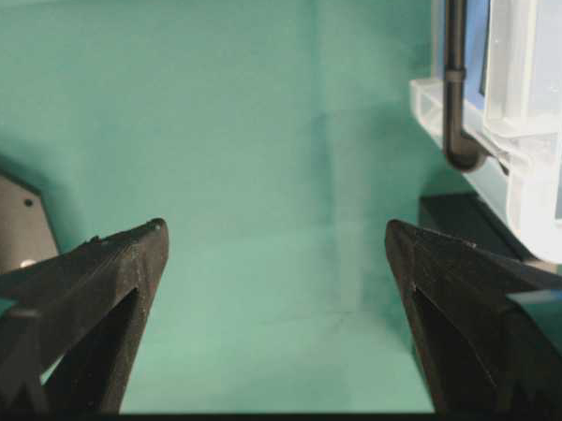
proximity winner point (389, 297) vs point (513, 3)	Point (513, 3)
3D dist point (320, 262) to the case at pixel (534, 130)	9.0 in
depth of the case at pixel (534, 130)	8.6 in
